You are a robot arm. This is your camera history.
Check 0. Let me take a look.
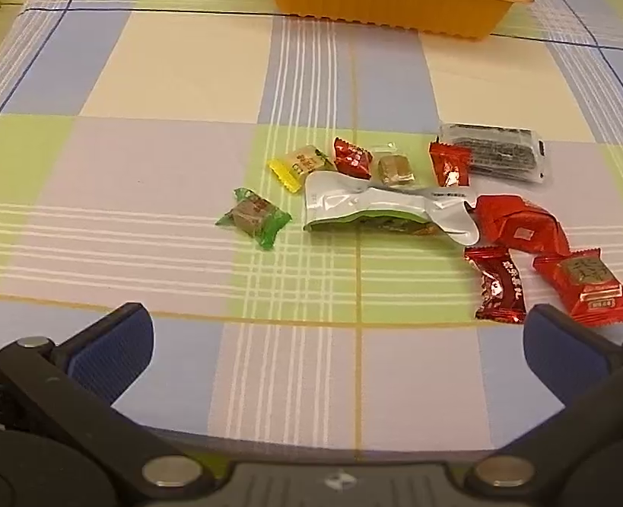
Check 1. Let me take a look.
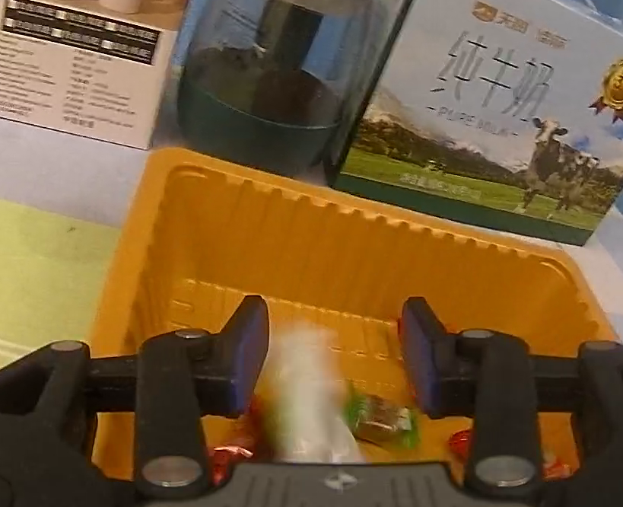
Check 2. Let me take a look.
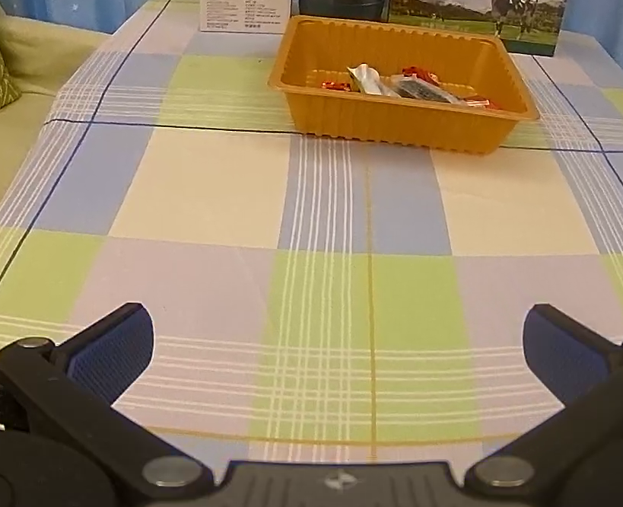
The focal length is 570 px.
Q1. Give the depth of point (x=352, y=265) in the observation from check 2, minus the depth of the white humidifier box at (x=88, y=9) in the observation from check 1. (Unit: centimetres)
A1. 14.3 cm

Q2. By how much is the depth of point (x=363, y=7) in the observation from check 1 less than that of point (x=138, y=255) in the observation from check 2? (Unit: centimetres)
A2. 10.8 cm

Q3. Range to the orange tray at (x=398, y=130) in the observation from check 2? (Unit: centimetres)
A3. 56.0 cm

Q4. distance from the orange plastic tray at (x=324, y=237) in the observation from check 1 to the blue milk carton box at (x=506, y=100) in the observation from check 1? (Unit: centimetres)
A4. 19.6 cm

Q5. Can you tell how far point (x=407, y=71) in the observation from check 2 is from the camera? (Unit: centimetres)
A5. 66.2 cm

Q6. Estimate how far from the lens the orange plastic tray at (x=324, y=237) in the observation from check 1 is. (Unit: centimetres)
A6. 31.1 cm

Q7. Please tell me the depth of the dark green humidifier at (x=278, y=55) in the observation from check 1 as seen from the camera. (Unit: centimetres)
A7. 35.0 cm

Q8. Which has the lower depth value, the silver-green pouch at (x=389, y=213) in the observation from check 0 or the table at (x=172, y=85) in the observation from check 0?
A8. the silver-green pouch

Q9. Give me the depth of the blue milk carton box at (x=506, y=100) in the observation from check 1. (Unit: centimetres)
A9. 39.9 cm

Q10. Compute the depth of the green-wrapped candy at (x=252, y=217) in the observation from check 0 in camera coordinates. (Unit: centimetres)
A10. 35.1 cm

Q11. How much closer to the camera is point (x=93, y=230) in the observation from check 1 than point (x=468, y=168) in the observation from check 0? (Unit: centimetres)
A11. 9.7 cm

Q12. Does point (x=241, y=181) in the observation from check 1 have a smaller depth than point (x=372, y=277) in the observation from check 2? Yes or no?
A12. yes

